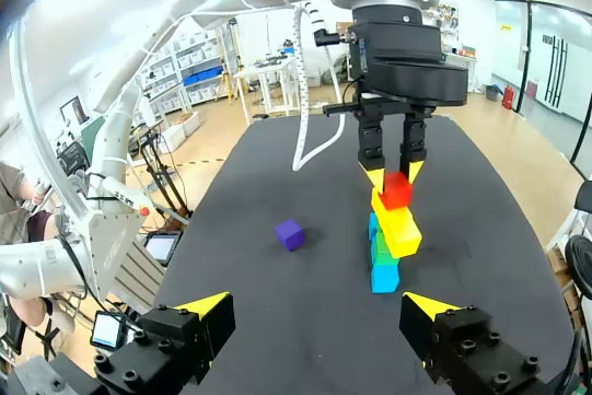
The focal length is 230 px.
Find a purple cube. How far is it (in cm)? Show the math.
Pixel: (288, 235)
Opposite edges: (280, 224), (301, 245)
Apparent span = √((301 - 280)² + (245 - 224)²) = 30 px
True span ≈ 4.4 cm
Depth = focal length × true span / apparent span = 230 × 4.4 / 30 = 33.7 cm
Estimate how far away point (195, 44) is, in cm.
280.4
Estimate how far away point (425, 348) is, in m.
0.07
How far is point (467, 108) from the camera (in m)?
2.69
